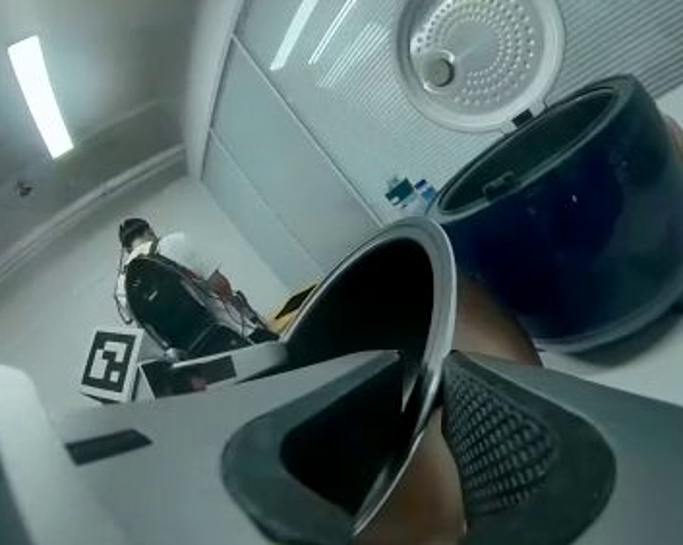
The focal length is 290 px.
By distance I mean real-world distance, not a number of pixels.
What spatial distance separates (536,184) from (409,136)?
1.253 m

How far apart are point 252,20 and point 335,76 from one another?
0.744 m

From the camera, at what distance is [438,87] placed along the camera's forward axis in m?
0.383

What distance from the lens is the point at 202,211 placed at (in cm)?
347.4

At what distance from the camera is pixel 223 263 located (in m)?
3.470

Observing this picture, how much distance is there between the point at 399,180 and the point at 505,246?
503 mm

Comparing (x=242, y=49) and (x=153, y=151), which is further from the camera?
(x=153, y=151)

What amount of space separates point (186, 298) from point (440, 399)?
4.658ft

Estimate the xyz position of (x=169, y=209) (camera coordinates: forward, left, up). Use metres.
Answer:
(3.377, 2.077, 0.657)

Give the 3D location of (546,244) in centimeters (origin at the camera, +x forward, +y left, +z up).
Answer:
(17.4, -14.4, 1.5)

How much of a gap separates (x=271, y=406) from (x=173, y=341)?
1.485m

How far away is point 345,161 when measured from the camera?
164.9 centimetres

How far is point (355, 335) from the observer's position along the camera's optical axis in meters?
0.223

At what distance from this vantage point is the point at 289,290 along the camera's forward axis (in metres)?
3.645

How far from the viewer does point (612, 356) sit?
0.693 feet

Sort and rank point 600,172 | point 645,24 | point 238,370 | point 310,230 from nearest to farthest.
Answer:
point 600,172, point 238,370, point 645,24, point 310,230

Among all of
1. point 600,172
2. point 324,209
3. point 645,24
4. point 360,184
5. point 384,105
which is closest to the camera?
point 600,172

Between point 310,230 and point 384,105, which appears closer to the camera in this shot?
point 384,105

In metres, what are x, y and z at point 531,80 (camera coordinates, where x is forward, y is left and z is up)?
(0.289, -0.255, 0.264)

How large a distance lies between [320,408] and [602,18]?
46.17 inches

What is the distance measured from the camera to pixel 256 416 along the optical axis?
0.075 meters

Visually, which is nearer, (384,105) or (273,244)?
(384,105)

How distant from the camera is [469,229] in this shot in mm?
214
